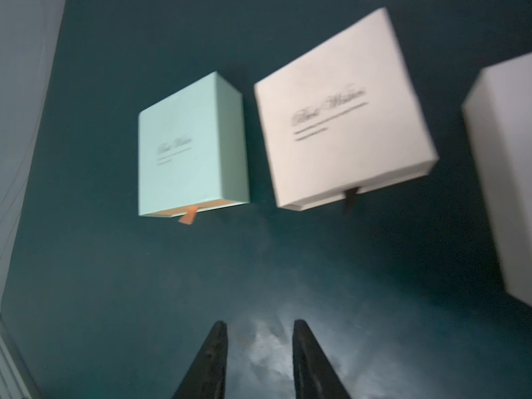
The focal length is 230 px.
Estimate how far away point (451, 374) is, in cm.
12.3
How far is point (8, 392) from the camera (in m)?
0.378
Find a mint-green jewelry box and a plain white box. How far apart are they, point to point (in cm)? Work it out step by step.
Mint-green jewelry box: pixel (193, 169), depth ≈ 17.8 cm
Plain white box: pixel (521, 107), depth ≈ 9.3 cm
Gap in the image plane ≈ 15.1 cm
Depth gap = 17.8 − 9.3 = 8.5 cm
Straight-line distance = √(gap in the image plane² + depth gap²) = √(15.1² + 8.5²) = 17.3 cm
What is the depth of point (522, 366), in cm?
11.1
